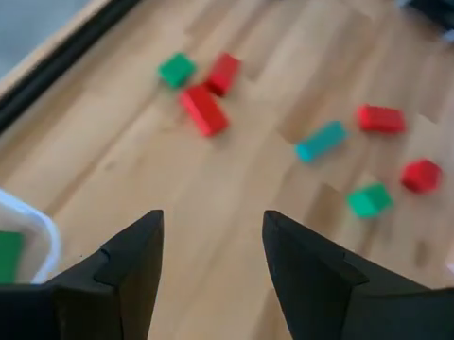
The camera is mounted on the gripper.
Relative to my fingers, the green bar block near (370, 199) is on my right.
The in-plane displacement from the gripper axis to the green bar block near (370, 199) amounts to 19.6 cm right and 9.3 cm down.
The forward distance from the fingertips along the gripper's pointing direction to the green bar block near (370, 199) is 22.2 cm.
